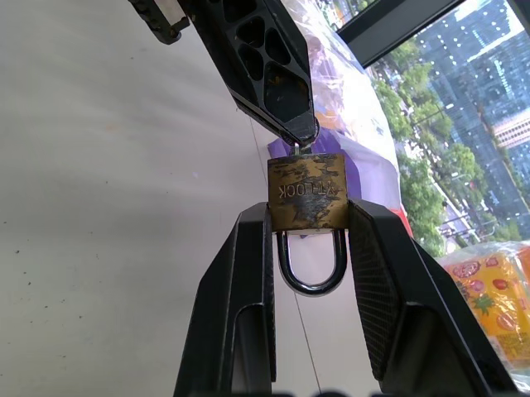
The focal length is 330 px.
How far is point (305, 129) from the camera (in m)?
0.112
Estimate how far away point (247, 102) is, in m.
0.105
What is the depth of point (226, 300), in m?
0.062
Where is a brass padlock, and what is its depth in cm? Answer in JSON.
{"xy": [308, 190], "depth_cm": 9.9}
